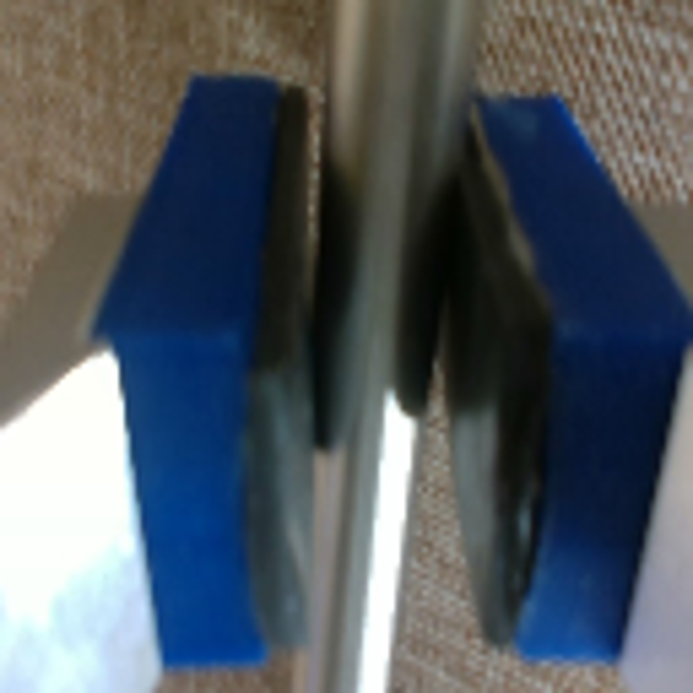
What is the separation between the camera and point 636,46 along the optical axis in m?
0.200

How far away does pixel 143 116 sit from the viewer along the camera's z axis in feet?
0.846

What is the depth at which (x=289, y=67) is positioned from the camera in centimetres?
23.4

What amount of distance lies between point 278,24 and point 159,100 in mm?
54

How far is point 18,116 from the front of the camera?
0.279 metres

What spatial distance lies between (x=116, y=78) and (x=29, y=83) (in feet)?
0.141

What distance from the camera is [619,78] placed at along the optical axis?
0.666ft

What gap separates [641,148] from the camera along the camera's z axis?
208 mm

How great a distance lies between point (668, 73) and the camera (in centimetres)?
19.9

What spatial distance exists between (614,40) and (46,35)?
0.675ft

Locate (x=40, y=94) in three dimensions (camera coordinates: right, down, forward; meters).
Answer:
(-0.123, -0.075, 0.271)

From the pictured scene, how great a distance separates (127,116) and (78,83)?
0.073ft

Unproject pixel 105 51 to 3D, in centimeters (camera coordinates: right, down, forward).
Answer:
(-9.1, -8.3, 25.4)

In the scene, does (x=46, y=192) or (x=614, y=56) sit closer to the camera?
(x=614, y=56)

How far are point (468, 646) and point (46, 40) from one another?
0.257m

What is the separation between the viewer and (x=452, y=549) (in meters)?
0.284

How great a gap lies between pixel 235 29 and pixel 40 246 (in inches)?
5.00

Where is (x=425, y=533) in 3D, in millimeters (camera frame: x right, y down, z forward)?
(33, 60, 285)

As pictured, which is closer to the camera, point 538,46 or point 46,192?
point 538,46

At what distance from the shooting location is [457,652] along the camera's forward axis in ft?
0.989
